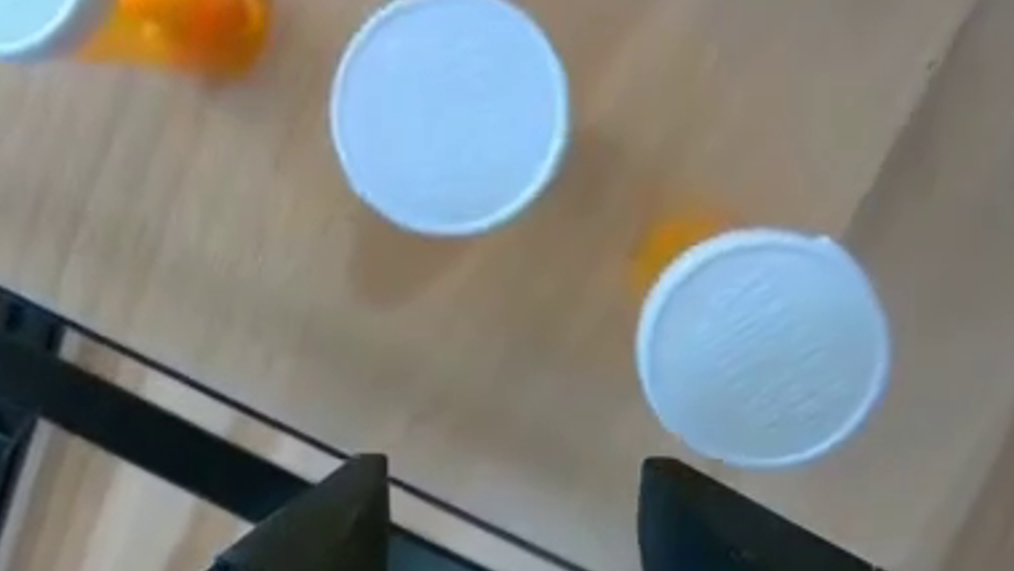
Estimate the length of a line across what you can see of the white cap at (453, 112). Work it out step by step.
Real size ≈ 2.6 cm
Edge pixels: (332, 112), (567, 112)
Size in pixels = 567 - 332 = 235 px
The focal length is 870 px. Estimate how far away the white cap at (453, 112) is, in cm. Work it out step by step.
Distance from the camera = focal length · real size / size in pixels = 870 · 2.6 / 235 = 9.6 cm
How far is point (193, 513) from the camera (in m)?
0.35
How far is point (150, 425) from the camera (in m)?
0.14
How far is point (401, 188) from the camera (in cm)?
9.7
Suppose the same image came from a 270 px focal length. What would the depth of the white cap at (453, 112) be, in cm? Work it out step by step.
Distance from the camera = focal length · real size / size in pixels = 270 · 2.6 / 235 = 3.0 cm
